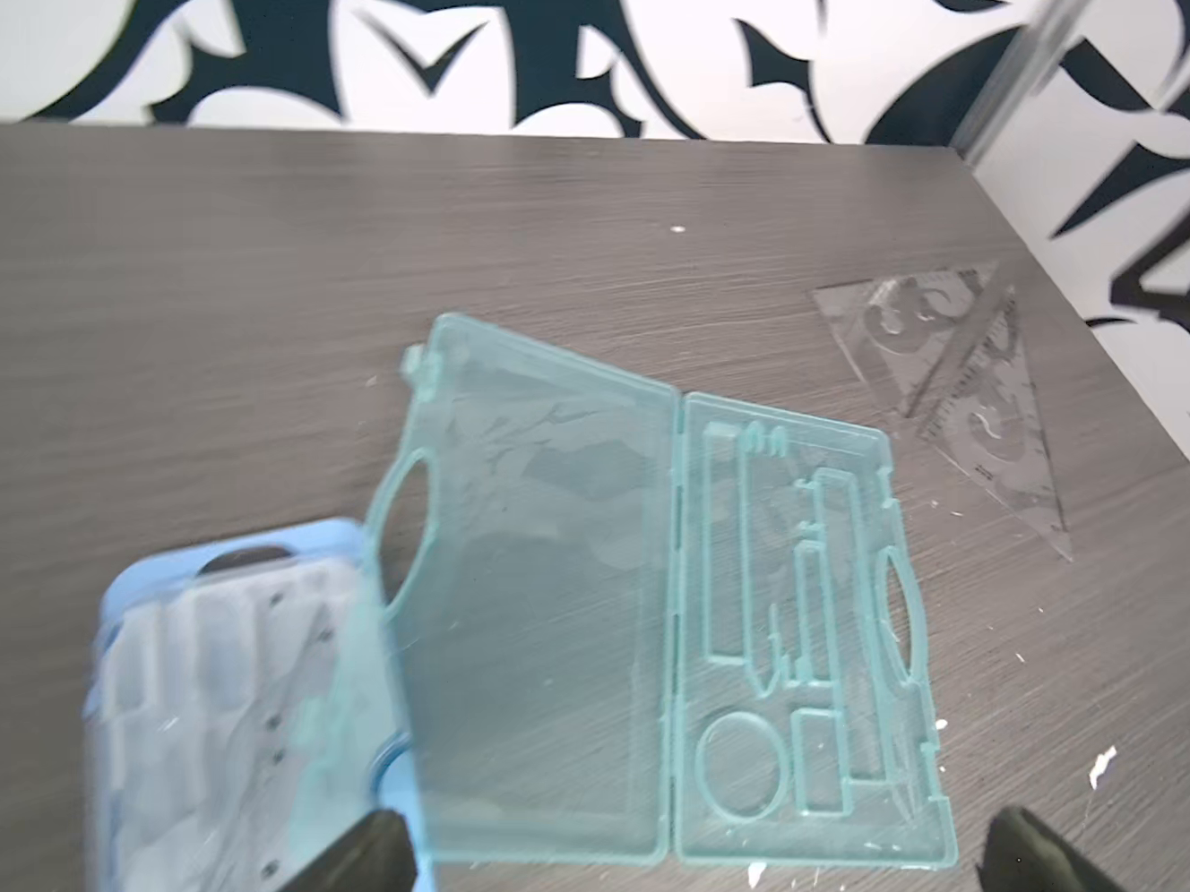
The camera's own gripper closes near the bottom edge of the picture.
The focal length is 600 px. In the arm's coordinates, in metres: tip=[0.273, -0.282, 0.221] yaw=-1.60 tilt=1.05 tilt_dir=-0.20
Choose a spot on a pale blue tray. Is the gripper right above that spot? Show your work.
Pale blue tray: pixel (229, 733)
Going straight down, the gripper lands at: (550, 890)
Gap right in the image ≈ -0.132 m
Gap up in the image ≈ 0.048 m
Image right, in the arm's axes = (cos(yaw), sin(yaw)) = (cos(-1.60), sin(-1.60)) = (-0.029, -1.000)
Image up, in the arm's axes = (-sin(yaw), cos(yaw)) = (1.000, -0.029)
Move = gap right × image right + gap up × image up = -0.132 × (-0.029, -1.000) + 0.048 × (1.000, -0.029) = (0.052, 0.131) m
Target = tip + move = (0.273, -0.282) + (0.052, 0.131) = (0.325, -0.151) m
Distance to move = √(0.052² + 0.131²) = 0.141 m
Lined up (within 0.02 m)? 0.141 ≥ 0.02, so no
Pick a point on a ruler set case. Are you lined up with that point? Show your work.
Ruler set case: pixel (650, 621)
Going straight down, the gripper lands at: (550, 890)
Gap right in the image ≈ 0.041 m
Gap up in the image ≈ 0.120 m
Image right, in the arm's axes = (cos(yaw), sin(yaw)) = (cos(-1.60), sin(-1.60)) = (-0.029, -1.000)
Image up, in the arm's axes = (-sin(yaw), cos(yaw)) = (1.000, -0.029)
Move = gap right × image right + gap up × image up = 0.041 × (-0.029, -1.000) + 0.120 × (1.000, -0.029) = (0.119, -0.044) m
Target = tip + move = (0.273, -0.282) + (0.119, -0.044) = (0.392, -0.326) m
Distance to move = √(0.119² + (-0.044)²) = 0.127 m
Lined up (within 0.02 m)? 0.127 ≥ 0.02, so no
